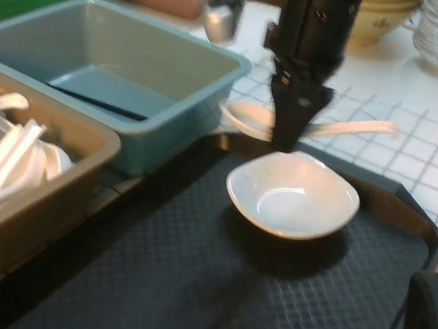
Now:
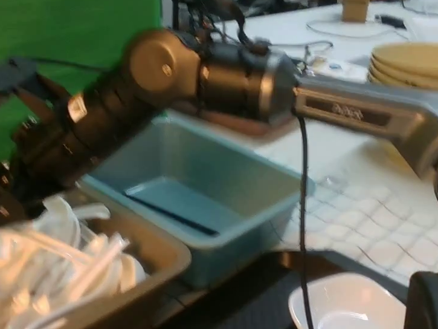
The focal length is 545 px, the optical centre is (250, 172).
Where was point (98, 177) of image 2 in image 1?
[14, 66]
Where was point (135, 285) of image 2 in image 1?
[61, 174]
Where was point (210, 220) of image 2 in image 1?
[140, 106]
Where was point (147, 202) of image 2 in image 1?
[72, 91]
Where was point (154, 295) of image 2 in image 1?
[84, 183]
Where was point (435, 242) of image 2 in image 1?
[373, 115]
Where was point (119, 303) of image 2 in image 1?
[45, 192]
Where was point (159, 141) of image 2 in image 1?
[82, 25]
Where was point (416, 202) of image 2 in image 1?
[355, 79]
